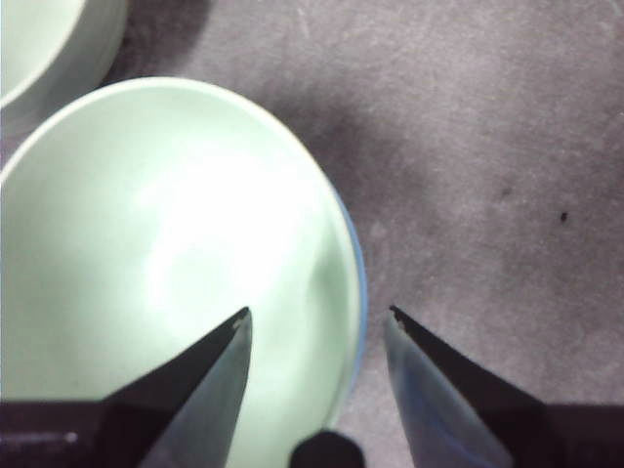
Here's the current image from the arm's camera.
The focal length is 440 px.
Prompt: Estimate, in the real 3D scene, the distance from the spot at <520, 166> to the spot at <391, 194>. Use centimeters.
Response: Just about 5.4 cm.

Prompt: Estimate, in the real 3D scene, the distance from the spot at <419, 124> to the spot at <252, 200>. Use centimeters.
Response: Just about 7.9 cm.

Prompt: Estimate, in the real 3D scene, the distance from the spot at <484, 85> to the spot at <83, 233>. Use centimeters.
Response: Just about 17.5 cm.

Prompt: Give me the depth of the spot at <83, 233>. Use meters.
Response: That's 0.175 m.

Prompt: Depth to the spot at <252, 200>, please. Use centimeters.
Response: 18.5 cm, roughly.

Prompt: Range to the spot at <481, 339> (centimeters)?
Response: Roughly 18.0 cm.

